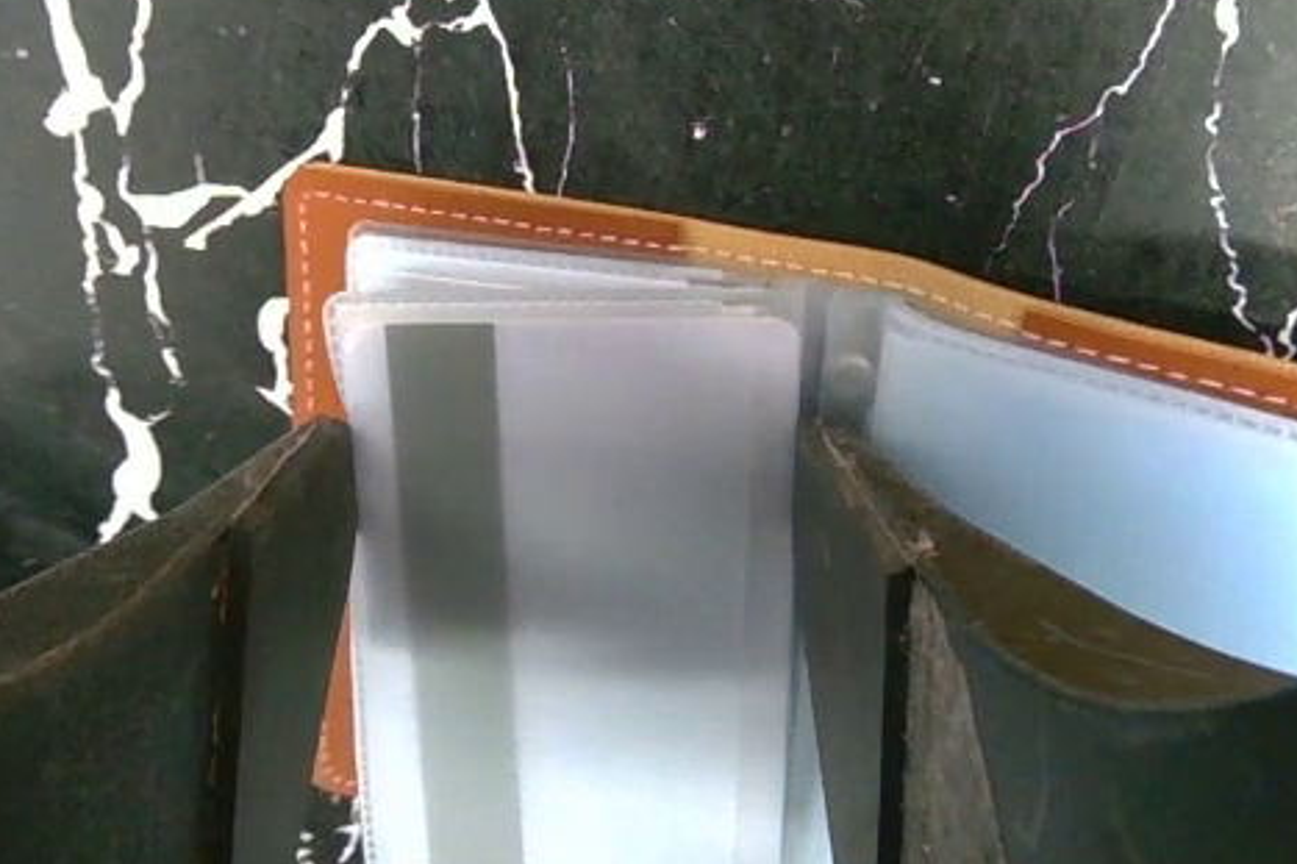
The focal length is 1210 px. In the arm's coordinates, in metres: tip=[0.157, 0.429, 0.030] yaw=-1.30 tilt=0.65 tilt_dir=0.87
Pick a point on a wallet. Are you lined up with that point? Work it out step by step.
Wallet: at (579, 359)
Going straight down, the gripper lands at: (572, 446)
Error right in the picture ≈ 0.001 m
Error up in the picture ≈ 0.011 m
Picture right, in the arm's axes = (cos(yaw), sin(yaw)) = (cos(-1.30), sin(-1.30)) = (0.267, -0.964)
Picture up, in the arm's axes = (-sin(yaw), cos(yaw)) = (0.964, 0.267)
Move = error right × picture right + error up × picture up = 0.001 × (0.267, -0.964) + 0.011 × (0.964, 0.267) = (0.011, 0.002) m
Goal = tip + move = (0.157, 0.429) + (0.011, 0.002) = (0.168, 0.431) m
Length of the move = √(0.011² + 0.002²) = 0.011 m
Lined up (within 0.02 m)? 0.011 < 0.02, so yes
